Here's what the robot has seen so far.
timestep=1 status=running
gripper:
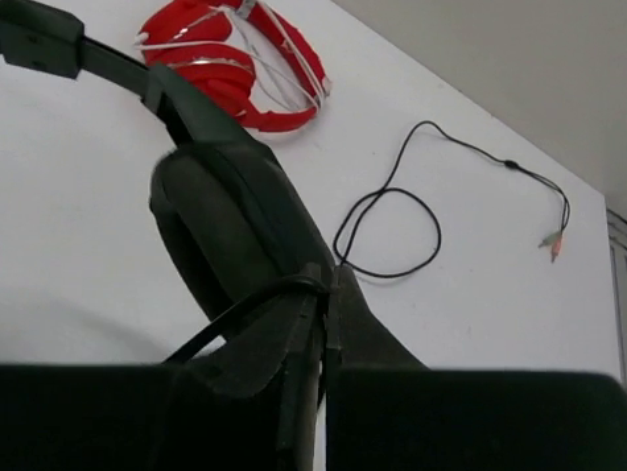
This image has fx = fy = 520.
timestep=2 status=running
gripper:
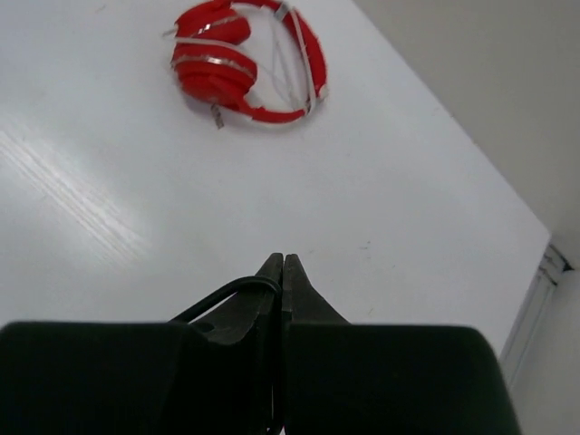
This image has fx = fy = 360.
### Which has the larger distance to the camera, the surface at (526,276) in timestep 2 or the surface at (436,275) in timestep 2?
the surface at (526,276) in timestep 2

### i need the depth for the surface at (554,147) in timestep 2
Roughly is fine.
53 centimetres

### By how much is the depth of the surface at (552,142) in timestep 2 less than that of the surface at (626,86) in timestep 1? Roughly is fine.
11 centimetres

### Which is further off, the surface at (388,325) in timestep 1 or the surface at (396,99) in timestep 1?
the surface at (396,99) in timestep 1

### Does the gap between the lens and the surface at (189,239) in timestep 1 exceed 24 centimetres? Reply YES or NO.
NO

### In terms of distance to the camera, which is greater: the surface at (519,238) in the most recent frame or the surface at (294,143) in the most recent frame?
the surface at (519,238) in the most recent frame

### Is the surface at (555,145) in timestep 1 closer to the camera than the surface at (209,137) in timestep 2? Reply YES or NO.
NO

